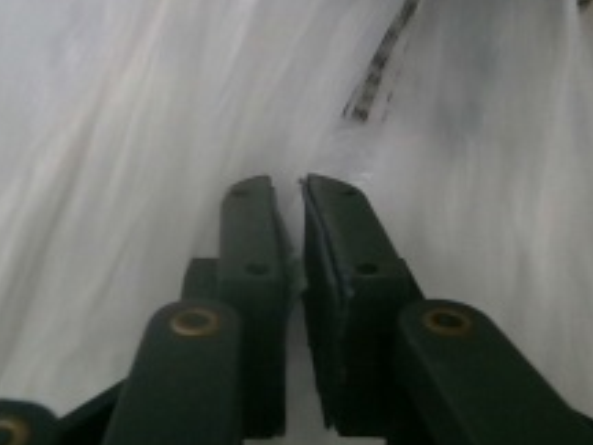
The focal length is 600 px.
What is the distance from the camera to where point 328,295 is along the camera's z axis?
0.277 ft

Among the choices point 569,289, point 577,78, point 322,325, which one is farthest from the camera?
point 577,78

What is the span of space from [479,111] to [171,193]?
0.071 m

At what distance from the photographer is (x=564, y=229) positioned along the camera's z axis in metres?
0.126

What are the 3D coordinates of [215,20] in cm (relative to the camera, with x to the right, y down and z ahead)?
(-1.9, -4.6, 13.3)

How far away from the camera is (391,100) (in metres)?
0.135

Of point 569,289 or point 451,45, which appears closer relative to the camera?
point 569,289

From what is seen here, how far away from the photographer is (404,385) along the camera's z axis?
2.82 inches

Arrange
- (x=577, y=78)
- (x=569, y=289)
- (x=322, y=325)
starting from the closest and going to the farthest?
(x=322, y=325), (x=569, y=289), (x=577, y=78)

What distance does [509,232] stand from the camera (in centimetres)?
12.6

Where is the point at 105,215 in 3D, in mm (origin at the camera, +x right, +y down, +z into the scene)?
(-40, -1, 120)

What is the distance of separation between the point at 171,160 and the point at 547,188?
7.9 centimetres

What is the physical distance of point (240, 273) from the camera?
80mm

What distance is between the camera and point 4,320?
10.8cm

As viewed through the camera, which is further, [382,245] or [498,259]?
[498,259]

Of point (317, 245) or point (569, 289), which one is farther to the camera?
point (569, 289)

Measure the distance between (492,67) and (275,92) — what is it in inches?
2.05

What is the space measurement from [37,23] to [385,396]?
125 mm

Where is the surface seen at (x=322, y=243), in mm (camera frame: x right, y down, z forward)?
(4, 3, 90)

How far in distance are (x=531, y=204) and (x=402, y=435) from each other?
7.0 centimetres

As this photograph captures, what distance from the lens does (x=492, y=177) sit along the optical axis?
0.431 ft

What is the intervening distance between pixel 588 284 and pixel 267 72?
0.077 metres

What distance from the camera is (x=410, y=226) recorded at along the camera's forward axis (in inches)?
4.93
